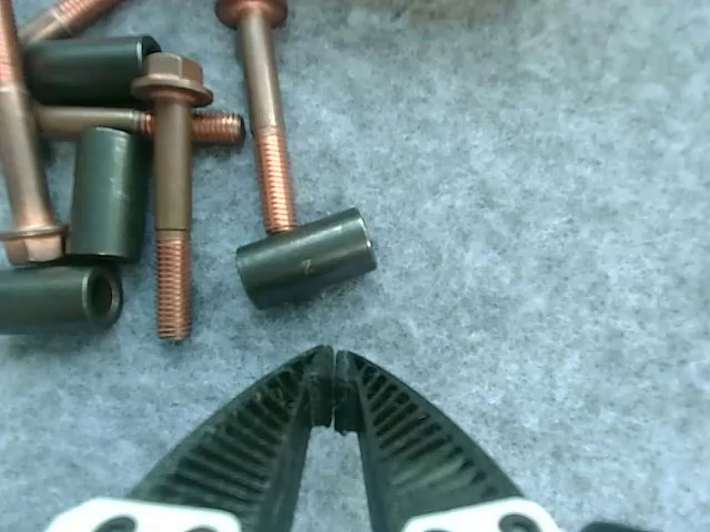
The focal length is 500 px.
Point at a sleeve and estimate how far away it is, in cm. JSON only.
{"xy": [307, 261], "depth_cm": 12.9}
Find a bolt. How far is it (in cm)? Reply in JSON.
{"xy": [264, 111], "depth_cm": 14.2}
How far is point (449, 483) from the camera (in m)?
0.08
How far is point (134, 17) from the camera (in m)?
0.16
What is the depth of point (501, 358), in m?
0.14
